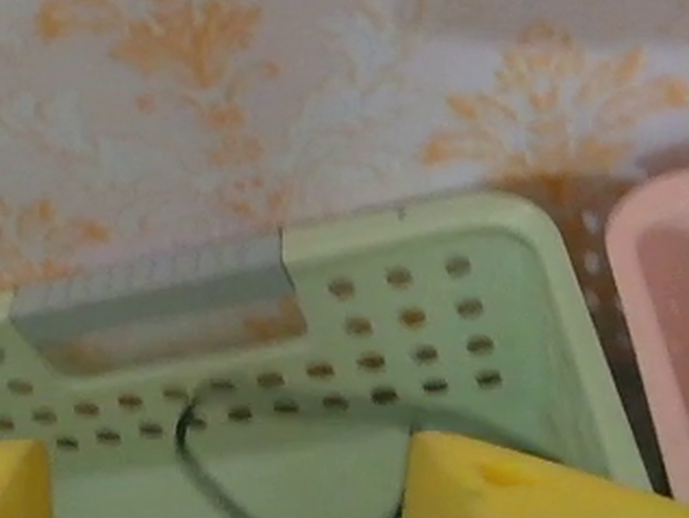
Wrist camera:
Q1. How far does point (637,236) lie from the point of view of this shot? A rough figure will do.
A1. Depth: 0.19 m.

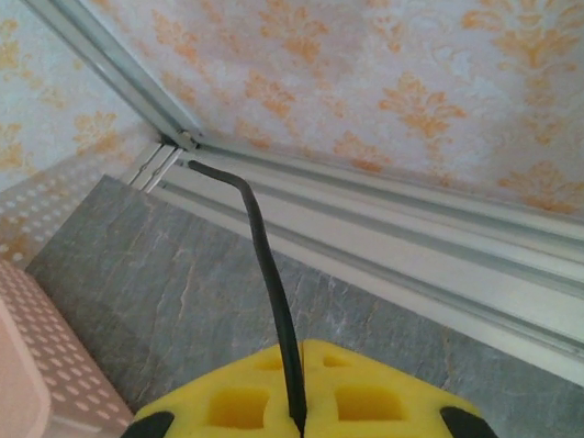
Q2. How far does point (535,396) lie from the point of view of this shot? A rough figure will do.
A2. Depth: 0.18 m.

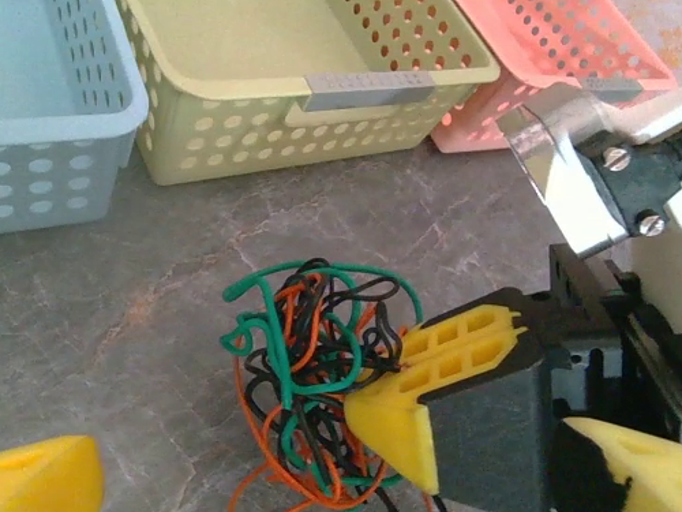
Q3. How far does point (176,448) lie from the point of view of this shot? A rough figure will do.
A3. Depth: 0.22 m.

